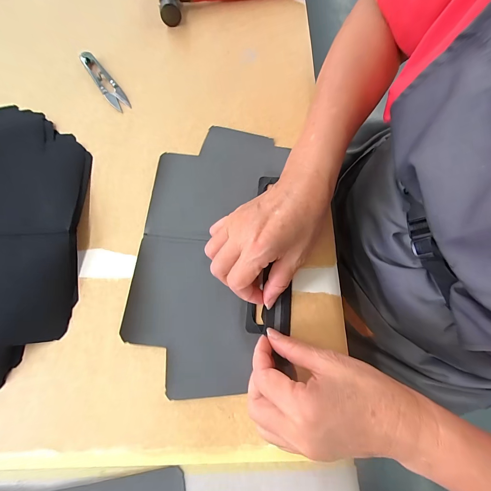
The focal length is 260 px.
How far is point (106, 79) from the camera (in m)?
0.342
